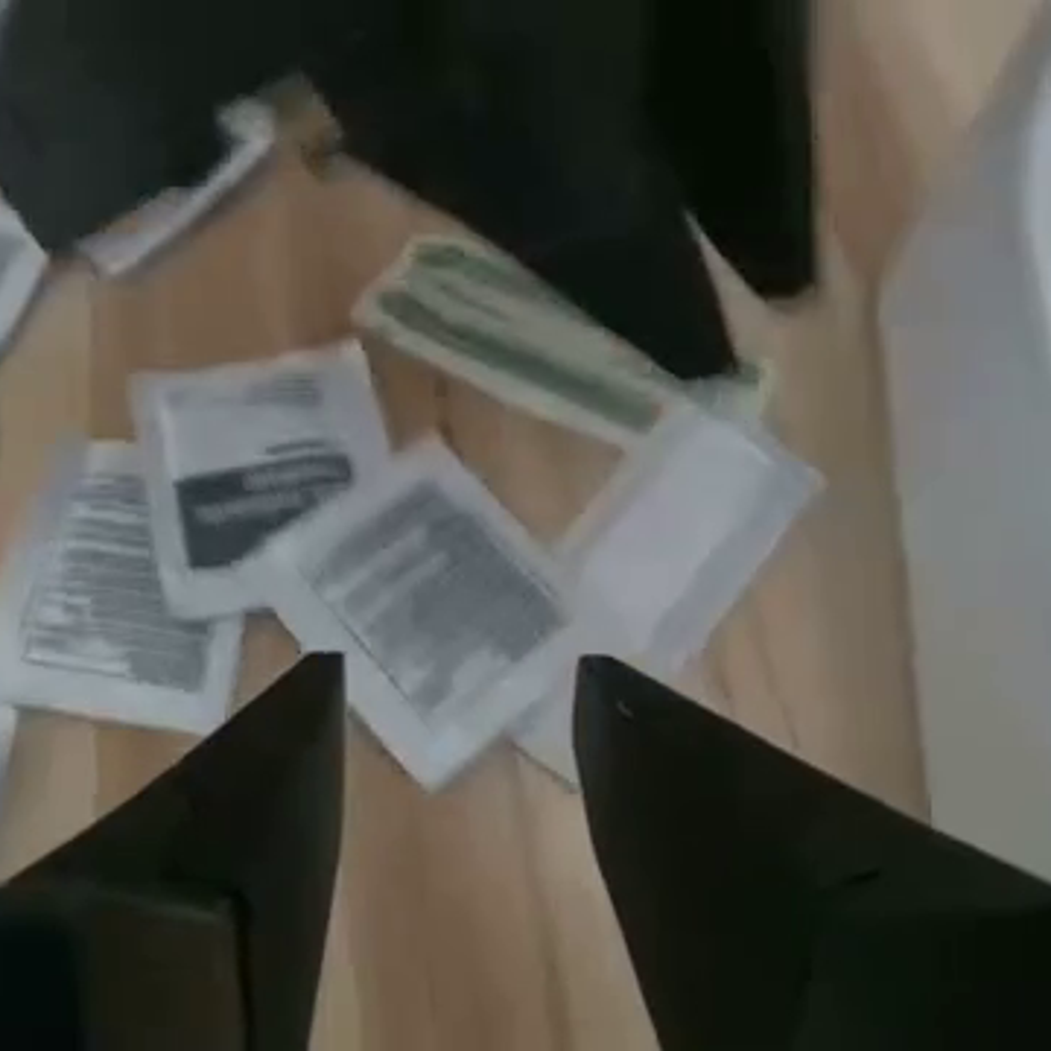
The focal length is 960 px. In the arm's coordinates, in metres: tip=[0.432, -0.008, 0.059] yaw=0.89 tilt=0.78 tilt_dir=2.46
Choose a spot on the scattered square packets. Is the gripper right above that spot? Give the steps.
Scattered square packets: pixel (167, 512)
Spot straight below the gripper: (449, 782)
Error right in the picture ≈ -0.055 m
Error up in the picture ≈ 0.051 m
Picture right, in the arm's axes = (cos(yaw), sin(yaw)) = (cos(0.89), sin(0.89)) = (0.629, 0.777)
Picture up, in the arm's axes = (-sin(yaw), cos(yaw)) = (-0.777, 0.629)
Move = error right * picture right + error up * picture up = -0.055 * (0.629, 0.777) + 0.051 * (-0.777, 0.629) = (-0.074, -0.011) m
Target = tip + move = (0.432, -0.008) + (-0.074, -0.011) = (0.358, -0.019) m
Length of the move = sqrt((-0.074)^2 + (-0.011)^2) = 0.075 m
Lined up (within 0.02 m)? 0.075 >= 0.02, so no
